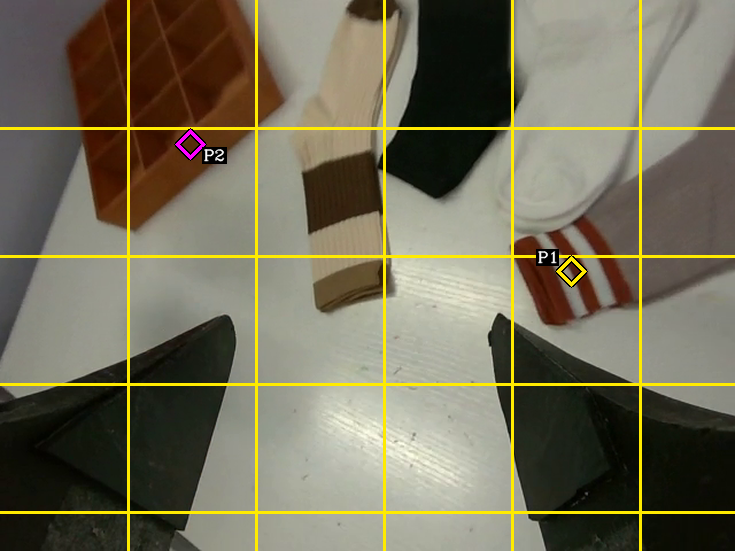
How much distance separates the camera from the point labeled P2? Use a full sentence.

From where the picture was taken, the point labeled P2 is about 49.3 cm away.

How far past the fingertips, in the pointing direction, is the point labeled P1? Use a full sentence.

The gripper's remaining advance to be level with the point labeled P1 is 12.2 cm.

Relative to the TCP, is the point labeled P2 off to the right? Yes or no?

No.

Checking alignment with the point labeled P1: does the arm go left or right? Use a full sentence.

Relative to the gripper, the point labeled P1 is on the right.

